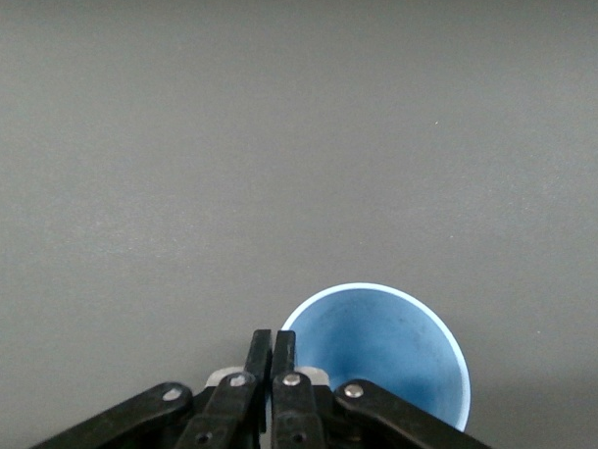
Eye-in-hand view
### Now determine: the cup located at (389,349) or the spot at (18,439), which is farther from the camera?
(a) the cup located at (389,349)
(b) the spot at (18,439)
b

